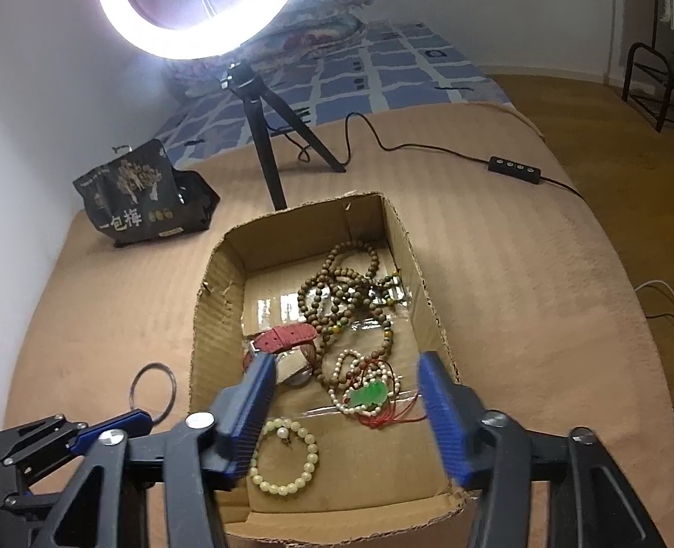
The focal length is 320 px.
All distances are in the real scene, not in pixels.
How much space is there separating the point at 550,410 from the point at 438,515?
12.6 cm

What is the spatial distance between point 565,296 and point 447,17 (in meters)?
1.50

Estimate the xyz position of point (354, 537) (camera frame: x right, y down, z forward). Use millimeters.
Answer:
(8, 139, 125)

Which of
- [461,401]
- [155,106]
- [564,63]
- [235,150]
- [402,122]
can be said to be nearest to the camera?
[461,401]

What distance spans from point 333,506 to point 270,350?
124 mm

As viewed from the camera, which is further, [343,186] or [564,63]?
[564,63]

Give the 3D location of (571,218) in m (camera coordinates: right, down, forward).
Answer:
(0.263, -0.064, 0.283)

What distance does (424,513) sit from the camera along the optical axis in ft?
0.46

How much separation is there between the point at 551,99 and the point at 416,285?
1463 millimetres

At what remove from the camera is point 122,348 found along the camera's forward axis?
12.83 inches

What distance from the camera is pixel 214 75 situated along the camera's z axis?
2.958ft

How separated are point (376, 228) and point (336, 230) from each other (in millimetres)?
38

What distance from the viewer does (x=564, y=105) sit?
3.289 ft

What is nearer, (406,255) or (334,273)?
(406,255)

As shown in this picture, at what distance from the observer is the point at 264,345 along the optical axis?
21.4cm

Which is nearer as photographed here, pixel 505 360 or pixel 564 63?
pixel 505 360

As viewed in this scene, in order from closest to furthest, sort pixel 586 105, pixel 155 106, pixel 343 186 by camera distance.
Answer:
pixel 343 186 < pixel 155 106 < pixel 586 105

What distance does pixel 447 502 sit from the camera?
0.15m

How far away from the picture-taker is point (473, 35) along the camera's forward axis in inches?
43.92

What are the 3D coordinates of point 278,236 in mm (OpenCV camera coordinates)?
(-57, -37, 305)

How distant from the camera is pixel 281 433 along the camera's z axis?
21.8 centimetres

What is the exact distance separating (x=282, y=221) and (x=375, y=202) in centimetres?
8.9

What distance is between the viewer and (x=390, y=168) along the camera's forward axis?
0.40 m
